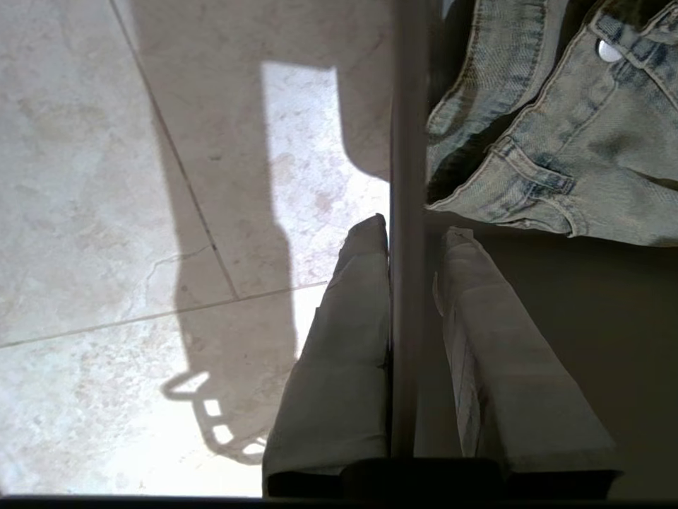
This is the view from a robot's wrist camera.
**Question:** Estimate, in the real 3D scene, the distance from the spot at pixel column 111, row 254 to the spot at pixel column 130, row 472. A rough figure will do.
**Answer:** around 33 cm

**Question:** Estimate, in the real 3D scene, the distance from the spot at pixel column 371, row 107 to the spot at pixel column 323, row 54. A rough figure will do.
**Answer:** around 6 cm

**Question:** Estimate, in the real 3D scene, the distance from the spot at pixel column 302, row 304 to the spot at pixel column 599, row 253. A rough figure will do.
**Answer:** around 30 cm

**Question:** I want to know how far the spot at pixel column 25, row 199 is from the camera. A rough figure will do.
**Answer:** around 45 cm

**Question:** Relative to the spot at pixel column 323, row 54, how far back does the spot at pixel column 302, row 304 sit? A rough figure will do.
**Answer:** around 11 cm

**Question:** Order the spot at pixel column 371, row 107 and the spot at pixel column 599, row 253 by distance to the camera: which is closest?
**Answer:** the spot at pixel column 599, row 253

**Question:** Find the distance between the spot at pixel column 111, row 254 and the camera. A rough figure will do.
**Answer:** around 47 cm

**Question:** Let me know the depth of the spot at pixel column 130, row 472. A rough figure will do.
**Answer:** around 63 cm

